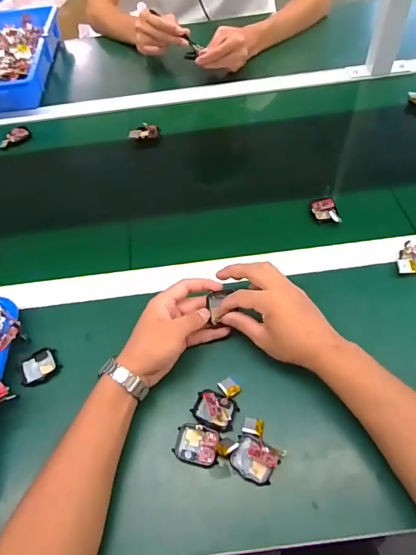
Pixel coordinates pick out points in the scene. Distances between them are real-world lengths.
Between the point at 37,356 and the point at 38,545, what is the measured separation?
0.215 metres

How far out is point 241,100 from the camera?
0.851 meters

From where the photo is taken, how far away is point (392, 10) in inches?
26.61

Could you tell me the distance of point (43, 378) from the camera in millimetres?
468

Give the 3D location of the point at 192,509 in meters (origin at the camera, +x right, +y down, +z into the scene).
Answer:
(-0.015, 0.229, 0.392)

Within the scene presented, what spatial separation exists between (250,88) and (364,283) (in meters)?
0.494

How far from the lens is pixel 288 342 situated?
407 millimetres

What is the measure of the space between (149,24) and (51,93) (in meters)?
0.251

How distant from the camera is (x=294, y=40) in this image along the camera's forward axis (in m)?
0.928

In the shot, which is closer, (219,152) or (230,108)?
(230,108)

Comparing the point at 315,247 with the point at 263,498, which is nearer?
the point at 263,498

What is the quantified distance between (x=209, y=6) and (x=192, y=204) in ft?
1.868

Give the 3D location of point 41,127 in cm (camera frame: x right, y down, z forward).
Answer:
(-31.6, -28.5, 75.4)

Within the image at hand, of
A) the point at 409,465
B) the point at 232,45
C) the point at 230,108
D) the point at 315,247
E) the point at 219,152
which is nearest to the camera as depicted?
the point at 409,465

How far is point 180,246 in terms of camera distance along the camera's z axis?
0.639m

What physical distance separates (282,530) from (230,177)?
43.88 inches

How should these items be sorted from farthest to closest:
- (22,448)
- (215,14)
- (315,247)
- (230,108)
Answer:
(215,14) → (230,108) → (315,247) → (22,448)

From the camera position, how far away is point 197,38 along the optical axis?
3.418 feet

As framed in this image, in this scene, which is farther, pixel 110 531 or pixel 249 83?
pixel 249 83

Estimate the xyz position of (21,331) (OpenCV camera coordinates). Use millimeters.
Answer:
(-234, 68, 497)

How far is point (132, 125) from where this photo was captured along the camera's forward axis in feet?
2.714

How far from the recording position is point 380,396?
36.9 centimetres

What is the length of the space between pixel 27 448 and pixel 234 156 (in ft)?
3.477
